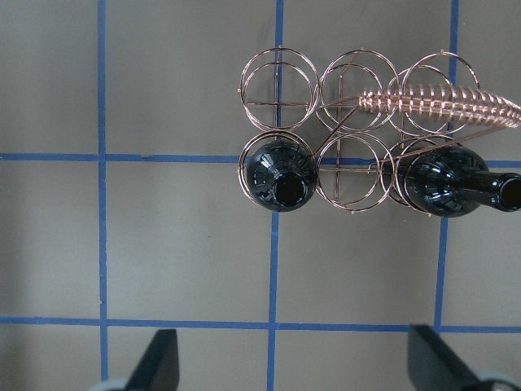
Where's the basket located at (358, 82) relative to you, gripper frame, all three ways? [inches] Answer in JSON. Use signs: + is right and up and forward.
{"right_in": 4.7, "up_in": 6.8, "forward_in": 15.0}
